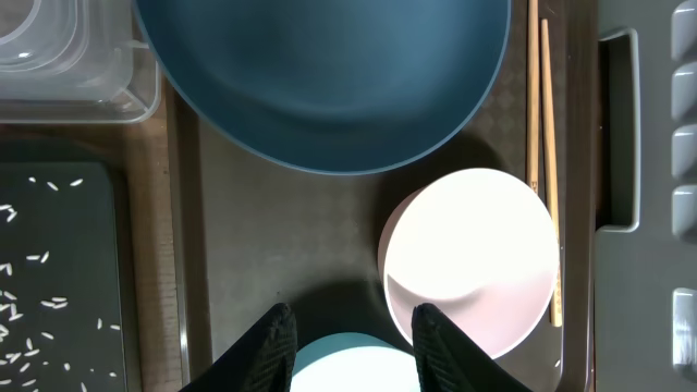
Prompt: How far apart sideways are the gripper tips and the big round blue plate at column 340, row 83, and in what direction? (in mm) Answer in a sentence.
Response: Lining my fingers up with the big round blue plate at column 340, row 83 takes a sideways move of 7 millimeters left.

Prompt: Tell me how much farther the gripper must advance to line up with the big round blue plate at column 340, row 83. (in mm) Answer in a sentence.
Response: The forward offset of the big round blue plate at column 340, row 83 from the gripper's fingertips along the gripper's pointing direction is 172 millimeters.

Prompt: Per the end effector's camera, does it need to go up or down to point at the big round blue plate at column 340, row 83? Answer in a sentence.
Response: For pointing at the big round blue plate at column 340, row 83, the required shift in the wrist image is up.

